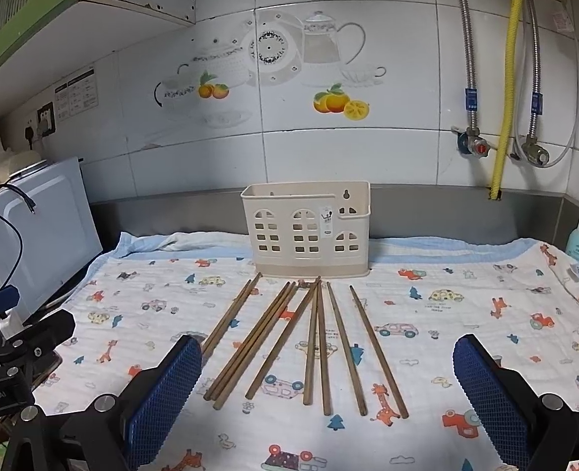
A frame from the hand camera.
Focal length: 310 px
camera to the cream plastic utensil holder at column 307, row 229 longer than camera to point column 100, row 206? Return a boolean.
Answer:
False
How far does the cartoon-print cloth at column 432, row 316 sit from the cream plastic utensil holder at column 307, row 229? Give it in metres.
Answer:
0.222
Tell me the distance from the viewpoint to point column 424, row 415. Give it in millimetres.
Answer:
248
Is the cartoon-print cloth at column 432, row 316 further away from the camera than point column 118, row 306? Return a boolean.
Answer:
False
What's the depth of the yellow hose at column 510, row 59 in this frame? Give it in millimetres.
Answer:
361
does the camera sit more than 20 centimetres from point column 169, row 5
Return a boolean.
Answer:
True
